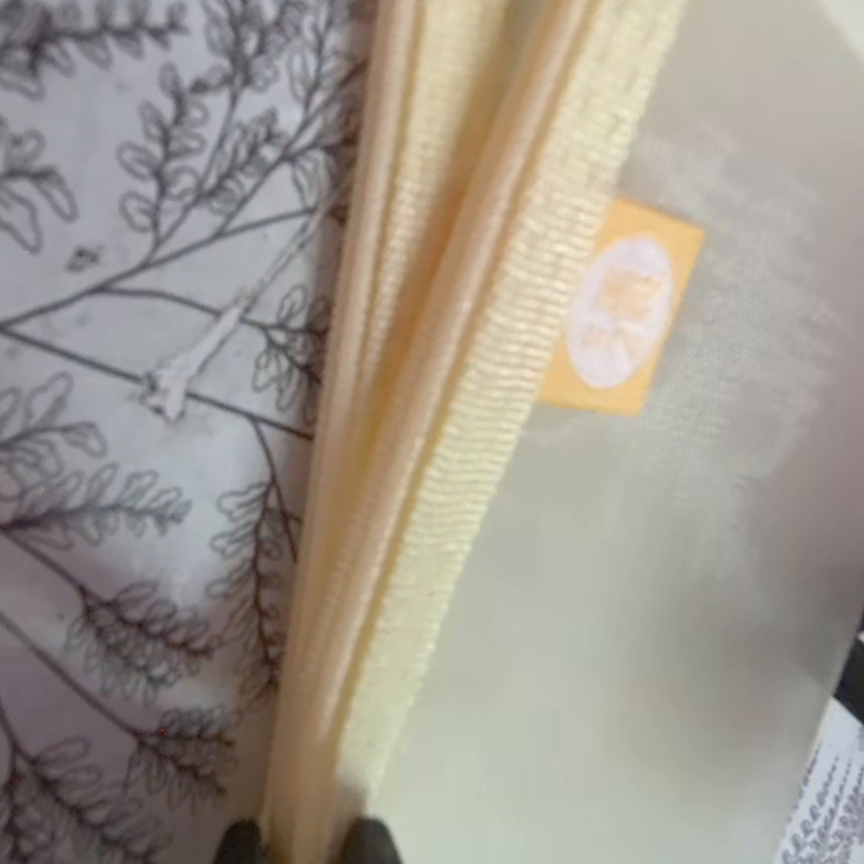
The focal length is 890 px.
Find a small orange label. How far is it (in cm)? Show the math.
Position in the image: (644, 257)
Endpoints: (587, 408), (659, 212)
Span in the image = √((659 - 587)² + (408 - 212)²) = 209 px
Real span ≈ 2.3 cm
Depth = focal length · real span / span in the image = 890 · 2.3 / 209 = 9.8 cm
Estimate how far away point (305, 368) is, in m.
0.088
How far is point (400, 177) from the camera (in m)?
0.084
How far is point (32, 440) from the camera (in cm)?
7.4
